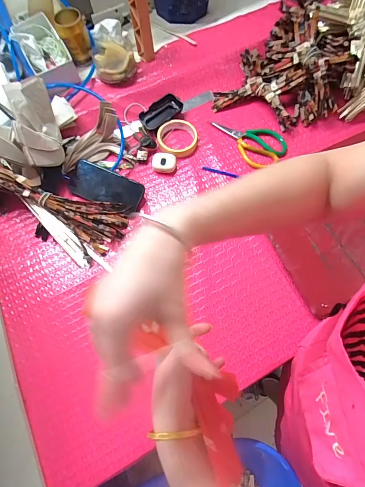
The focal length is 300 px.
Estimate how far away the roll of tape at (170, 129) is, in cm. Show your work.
Edge pixels: (156, 138), (198, 138)
Actual size ≈ 9.5 cm
Apparent size = 198 − 156 = 42 px
Depth = focal length × actual size ÷ apparent size = 300 × 9.5 ÷ 42 = 67.9 cm
